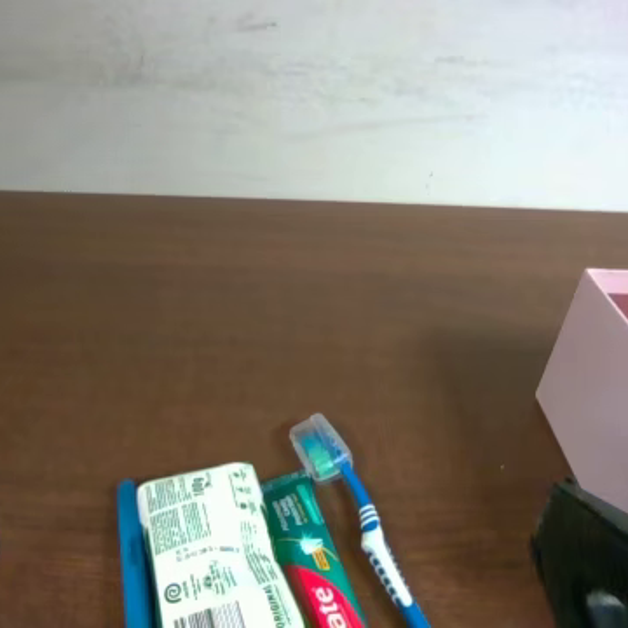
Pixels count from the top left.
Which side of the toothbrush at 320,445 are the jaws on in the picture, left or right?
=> left
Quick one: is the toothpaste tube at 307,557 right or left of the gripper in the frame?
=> right
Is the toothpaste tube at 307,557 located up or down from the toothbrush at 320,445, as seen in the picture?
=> down
